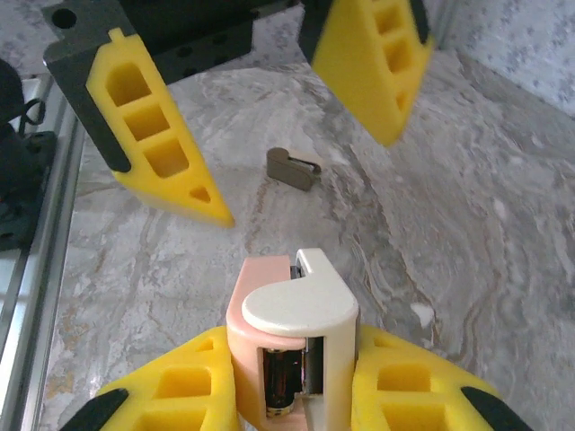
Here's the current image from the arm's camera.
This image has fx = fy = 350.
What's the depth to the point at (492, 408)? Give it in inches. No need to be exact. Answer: The depth is 2in.
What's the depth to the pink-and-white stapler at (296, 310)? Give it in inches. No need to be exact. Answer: The depth is 3in.
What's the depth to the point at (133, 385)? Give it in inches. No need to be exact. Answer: The depth is 3in.
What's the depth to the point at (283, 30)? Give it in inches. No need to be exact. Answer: The depth is 26in.
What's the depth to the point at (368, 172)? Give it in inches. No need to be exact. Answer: The depth is 17in.
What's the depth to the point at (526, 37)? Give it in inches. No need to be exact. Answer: The depth is 24in.
